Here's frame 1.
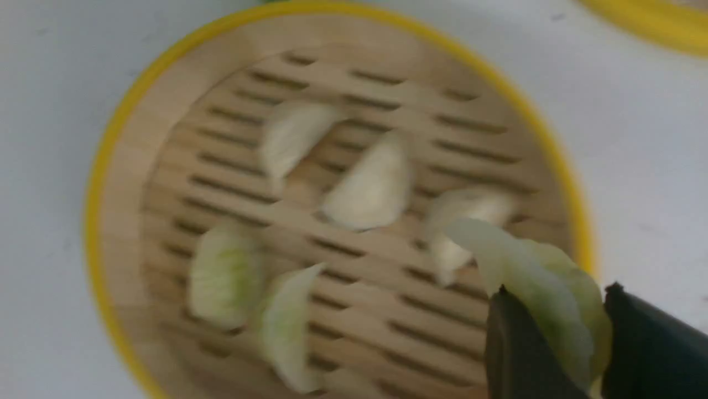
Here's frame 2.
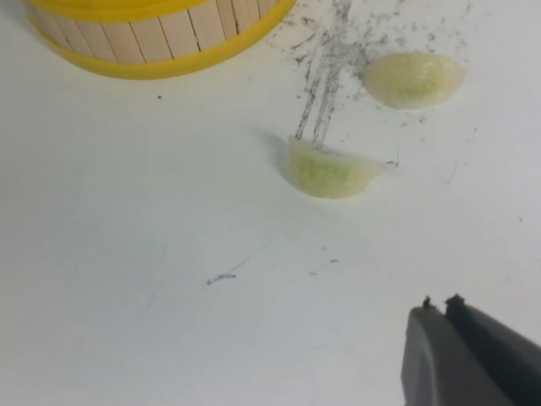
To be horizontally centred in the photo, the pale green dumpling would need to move left.
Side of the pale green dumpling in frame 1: left.
